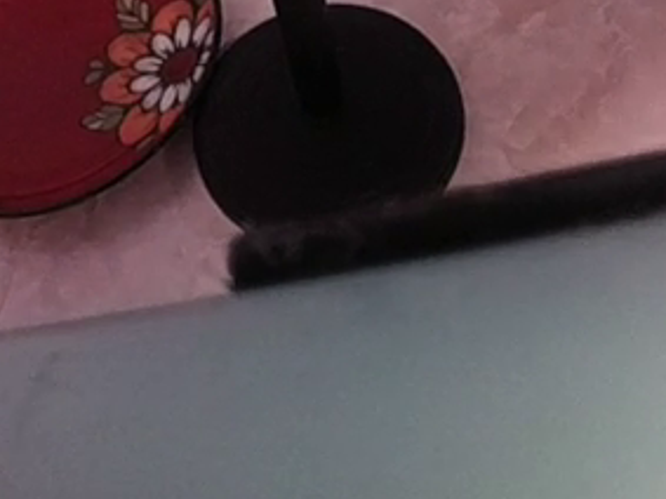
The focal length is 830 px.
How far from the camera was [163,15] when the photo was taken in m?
0.36

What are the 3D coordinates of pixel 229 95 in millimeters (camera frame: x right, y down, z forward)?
(-42, -62, 332)

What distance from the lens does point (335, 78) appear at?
0.998ft

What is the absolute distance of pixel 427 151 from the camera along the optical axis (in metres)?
0.32

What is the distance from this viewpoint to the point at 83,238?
0.33 meters

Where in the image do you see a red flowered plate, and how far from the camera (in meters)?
(57, 64), 0.362 meters

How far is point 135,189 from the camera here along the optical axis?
0.34m

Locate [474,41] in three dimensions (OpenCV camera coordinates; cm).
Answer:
(6.0, -9.0, 34.7)

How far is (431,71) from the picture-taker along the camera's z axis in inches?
12.95

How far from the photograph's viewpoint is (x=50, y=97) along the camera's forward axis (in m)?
0.36

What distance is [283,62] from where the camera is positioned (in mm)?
333

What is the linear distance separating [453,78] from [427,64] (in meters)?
0.01
